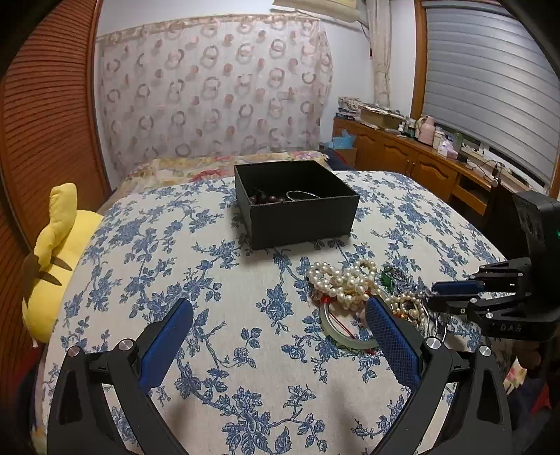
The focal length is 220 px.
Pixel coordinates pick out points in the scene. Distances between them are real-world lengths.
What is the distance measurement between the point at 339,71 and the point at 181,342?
2.554 meters

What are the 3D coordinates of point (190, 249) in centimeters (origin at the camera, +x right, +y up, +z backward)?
(-10.4, -1.2, -23.5)

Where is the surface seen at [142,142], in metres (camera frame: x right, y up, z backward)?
(-1.308, 0.918, -1.606)

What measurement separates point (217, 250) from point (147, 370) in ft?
0.609

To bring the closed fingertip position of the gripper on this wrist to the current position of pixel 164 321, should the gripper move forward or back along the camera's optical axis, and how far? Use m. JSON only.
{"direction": "back", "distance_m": 0.050}

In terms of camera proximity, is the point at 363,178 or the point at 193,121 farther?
the point at 193,121

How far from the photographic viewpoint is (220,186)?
0.369 meters

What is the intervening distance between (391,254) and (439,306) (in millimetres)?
96

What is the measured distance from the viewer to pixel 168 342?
0.077m

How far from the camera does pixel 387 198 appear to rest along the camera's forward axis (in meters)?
0.367

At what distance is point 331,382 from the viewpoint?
0.128 m

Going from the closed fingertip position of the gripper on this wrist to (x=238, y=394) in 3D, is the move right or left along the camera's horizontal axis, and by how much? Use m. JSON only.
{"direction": "left", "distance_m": 0.028}

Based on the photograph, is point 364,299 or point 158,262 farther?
point 158,262

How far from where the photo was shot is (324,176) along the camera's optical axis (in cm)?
30.4

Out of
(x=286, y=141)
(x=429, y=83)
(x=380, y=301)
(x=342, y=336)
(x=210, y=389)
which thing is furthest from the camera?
(x=286, y=141)

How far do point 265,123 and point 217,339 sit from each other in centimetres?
214.4

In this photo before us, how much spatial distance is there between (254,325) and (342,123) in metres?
2.300

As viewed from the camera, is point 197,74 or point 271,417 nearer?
point 271,417

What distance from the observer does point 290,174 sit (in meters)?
0.323

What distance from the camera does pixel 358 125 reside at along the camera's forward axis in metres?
1.740

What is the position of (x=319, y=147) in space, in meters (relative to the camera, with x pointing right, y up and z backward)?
(0.410, 0.946, -2.072)

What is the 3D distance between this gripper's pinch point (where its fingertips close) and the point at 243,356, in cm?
6.2

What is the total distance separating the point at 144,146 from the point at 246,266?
2.107 meters

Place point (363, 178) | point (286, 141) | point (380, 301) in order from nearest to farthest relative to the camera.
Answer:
1. point (380, 301)
2. point (363, 178)
3. point (286, 141)

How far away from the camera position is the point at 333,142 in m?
1.803

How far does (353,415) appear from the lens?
0.346ft

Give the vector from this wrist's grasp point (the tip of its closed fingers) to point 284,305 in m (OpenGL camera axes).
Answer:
(0.005, -0.024, -0.053)
